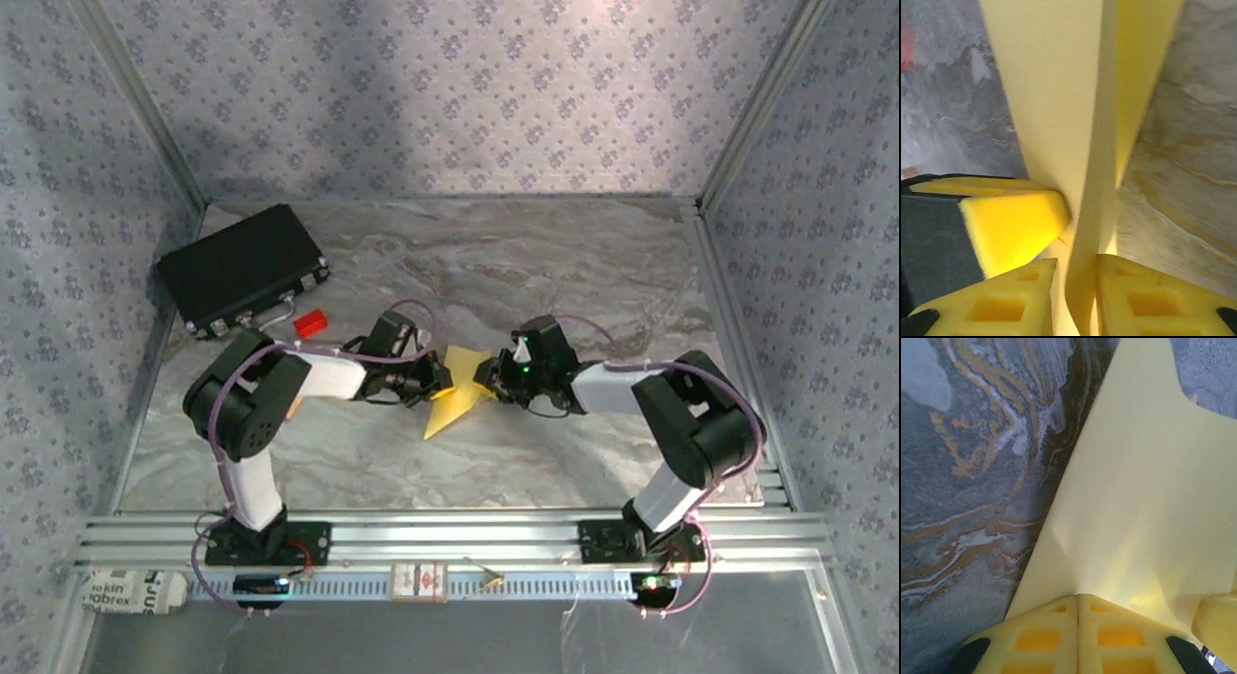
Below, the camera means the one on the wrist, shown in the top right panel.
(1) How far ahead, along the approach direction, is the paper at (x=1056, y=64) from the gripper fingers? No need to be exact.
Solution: Approx. 5 cm
